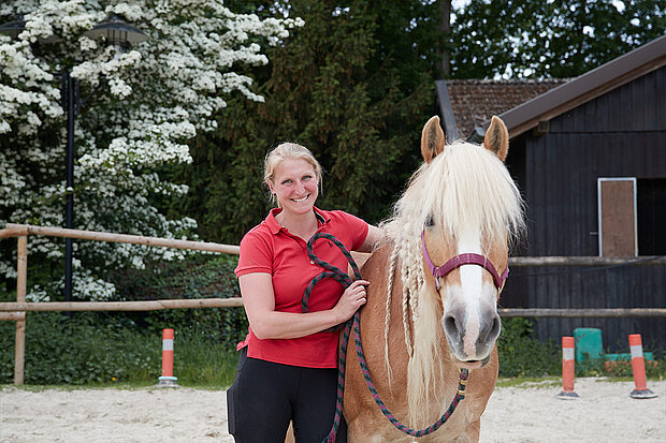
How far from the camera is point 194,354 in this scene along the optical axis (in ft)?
23.0

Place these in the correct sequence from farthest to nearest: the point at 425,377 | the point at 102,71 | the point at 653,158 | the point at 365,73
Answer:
the point at 365,73
the point at 653,158
the point at 102,71
the point at 425,377

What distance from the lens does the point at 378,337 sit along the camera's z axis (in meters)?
2.25

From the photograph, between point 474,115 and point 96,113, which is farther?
point 474,115

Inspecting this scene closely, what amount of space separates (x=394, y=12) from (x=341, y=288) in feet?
48.4

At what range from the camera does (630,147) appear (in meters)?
8.70

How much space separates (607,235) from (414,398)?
7.13m

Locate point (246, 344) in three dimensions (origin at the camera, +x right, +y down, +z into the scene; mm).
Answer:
(-293, 418, 2336)

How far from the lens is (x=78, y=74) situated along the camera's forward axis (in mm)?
6883

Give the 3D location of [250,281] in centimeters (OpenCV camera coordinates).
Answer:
(-25, 18, 210)

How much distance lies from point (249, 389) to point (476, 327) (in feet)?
2.81

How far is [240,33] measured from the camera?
8328 millimetres

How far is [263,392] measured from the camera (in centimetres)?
218

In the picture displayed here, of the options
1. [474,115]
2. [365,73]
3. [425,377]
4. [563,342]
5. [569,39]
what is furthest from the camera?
[569,39]

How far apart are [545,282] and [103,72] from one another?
5.67 m

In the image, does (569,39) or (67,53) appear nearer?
(67,53)

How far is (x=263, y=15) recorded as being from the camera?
48.6 feet

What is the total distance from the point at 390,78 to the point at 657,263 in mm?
8172

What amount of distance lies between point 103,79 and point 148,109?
664 millimetres

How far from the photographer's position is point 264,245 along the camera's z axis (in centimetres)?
217

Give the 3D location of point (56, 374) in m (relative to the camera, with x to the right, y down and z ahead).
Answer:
(-2.63, 1.46, 6.56)

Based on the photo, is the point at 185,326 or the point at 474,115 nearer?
the point at 185,326

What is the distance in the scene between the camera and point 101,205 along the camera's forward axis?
8.32 meters
